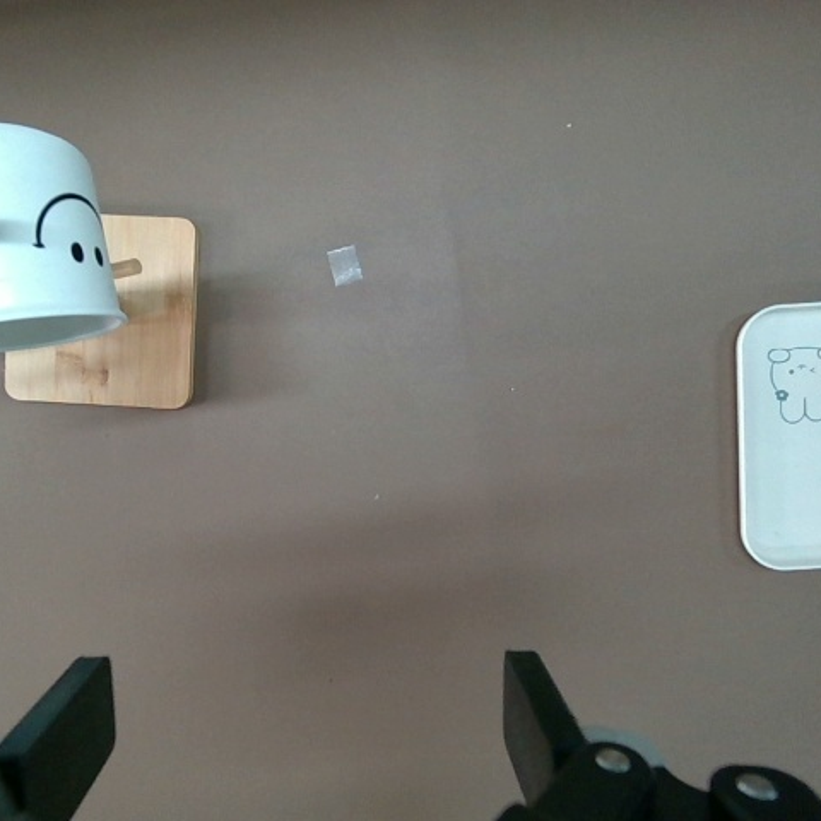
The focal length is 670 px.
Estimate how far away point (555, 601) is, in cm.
56.4
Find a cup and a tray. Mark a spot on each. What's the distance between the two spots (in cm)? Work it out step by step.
Cup: pixel (4, 260), depth: about 28.1 cm
Tray: pixel (815, 363), depth: about 54.2 cm
Offset in the image plane: about 53.0 cm
Depth offset = 54.2 - 28.1 = 26.1 cm
Total distance = sqrt(offset in the image plane^2 + depth offset^2) = sqrt(53.0^2 + 26.1^2) = 59.1 cm
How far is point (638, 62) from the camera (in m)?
0.537
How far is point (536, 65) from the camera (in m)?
0.542
